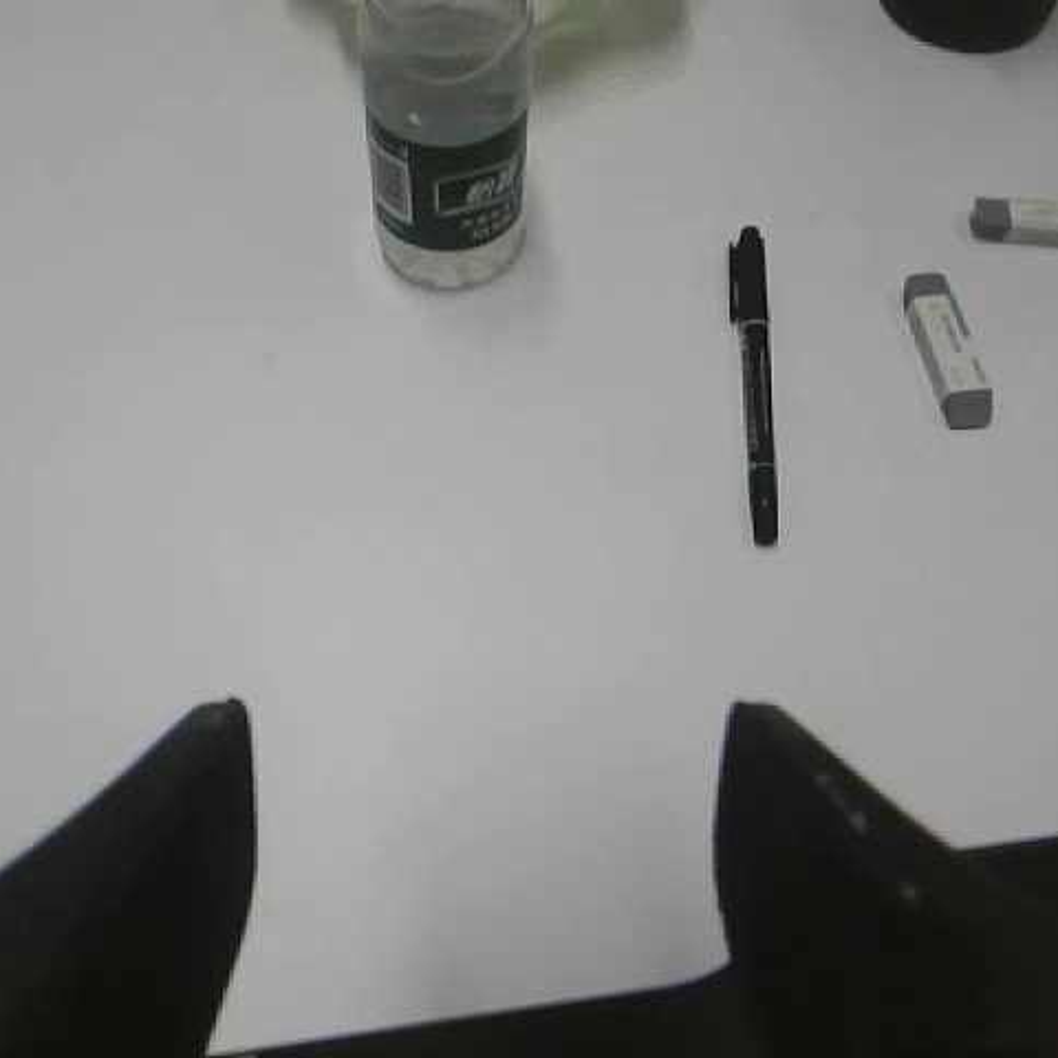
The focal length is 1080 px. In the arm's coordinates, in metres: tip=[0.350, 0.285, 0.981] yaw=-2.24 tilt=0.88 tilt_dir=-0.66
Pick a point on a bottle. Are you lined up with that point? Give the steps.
Bottle: pixel (444, 60)
Spot straight below the gripper: (467, 988)
Gap right in the picture: about -0.011 m
Gap up in the picture: about 0.262 m
Picture right, in the arm's axes = (cos(yaw), sin(yaw)) = (cos(-2.24), sin(-2.24)) = (-0.620, -0.784)
Picture up, in the arm's axes = (-sin(yaw), cos(yaw)) = (0.784, -0.620)
Move = gap right * picture right + gap up * picture up = -0.011 * (-0.620, -0.784) + 0.262 * (0.784, -0.620) = (0.212, -0.154) m
New position = tip + move = (0.350, 0.285) + (0.212, -0.154) = (0.562, 0.131) m
Length of the move = sqrt(0.212^2 + (-0.154)^2) = 0.262 m
Lined up (within 0.02 m)? 0.262 >= 0.02, so no
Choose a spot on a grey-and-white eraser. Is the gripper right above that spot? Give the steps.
Grey-and-white eraser: pixel (964, 391)
Spot straight below the gripper: (467, 988)
Gap right in the picture: about 0.178 m
Gap up in the picture: about 0.199 m
Picture right, in the arm's axes = (cos(yaw), sin(yaw)) = (cos(-2.24), sin(-2.24)) = (-0.620, -0.784)
Picture up, in the arm's axes = (-sin(yaw), cos(yaw)) = (0.784, -0.620)
Move = gap right * picture right + gap up * picture up = 0.178 * (-0.620, -0.784) + 0.199 * (0.784, -0.620) = (0.046, -0.263) m
New position = tip + move = (0.350, 0.285) + (0.046, -0.263) = (0.396, 0.022) m
Length of the move = sqrt(0.046^2 + (-0.263)^2) = 0.267 m
Lined up (within 0.02 m)? 0.267 >= 0.02, so no
